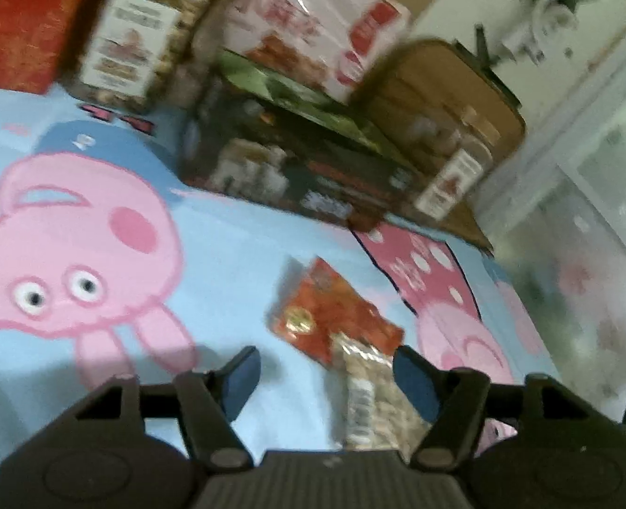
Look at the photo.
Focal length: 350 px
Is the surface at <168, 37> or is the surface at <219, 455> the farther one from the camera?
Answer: surface at <168, 37>
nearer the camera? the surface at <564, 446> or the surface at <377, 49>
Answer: surface at <564, 446>
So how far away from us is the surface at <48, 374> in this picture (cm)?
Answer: 10.6
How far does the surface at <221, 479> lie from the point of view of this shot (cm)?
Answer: 5.3
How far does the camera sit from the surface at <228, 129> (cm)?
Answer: 21.9
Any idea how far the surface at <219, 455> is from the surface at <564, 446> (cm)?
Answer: 7.1
